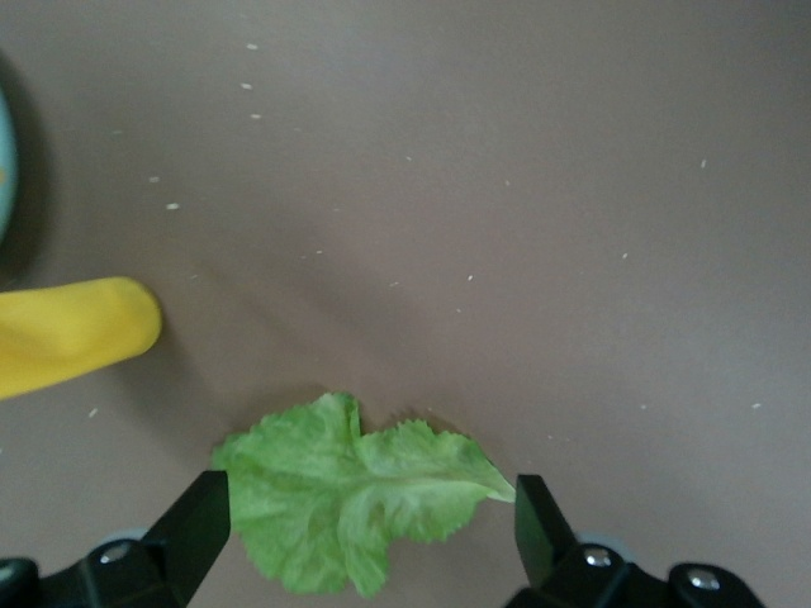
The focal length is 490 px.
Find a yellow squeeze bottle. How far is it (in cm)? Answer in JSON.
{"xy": [63, 332], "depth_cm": 21.8}
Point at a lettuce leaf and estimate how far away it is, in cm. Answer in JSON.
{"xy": [325, 493], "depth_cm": 27.5}
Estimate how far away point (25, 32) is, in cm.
26.6
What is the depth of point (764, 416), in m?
0.25
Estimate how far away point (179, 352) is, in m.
0.28
